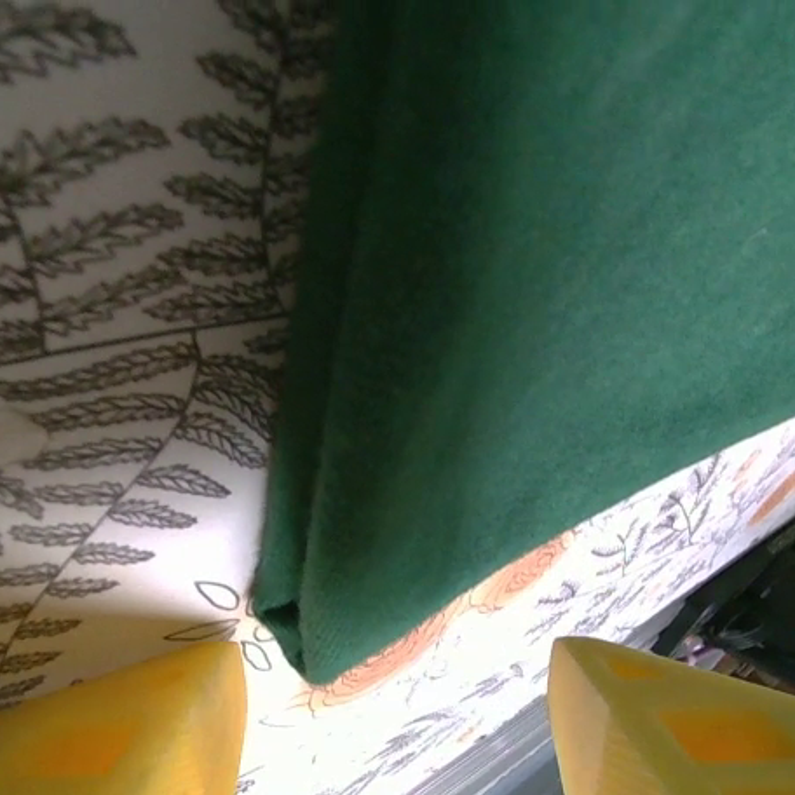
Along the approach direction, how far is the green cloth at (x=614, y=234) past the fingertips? Approx. 0.007 m
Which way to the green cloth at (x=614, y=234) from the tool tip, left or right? Right
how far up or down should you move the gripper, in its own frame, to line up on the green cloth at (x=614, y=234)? 0.057 m up
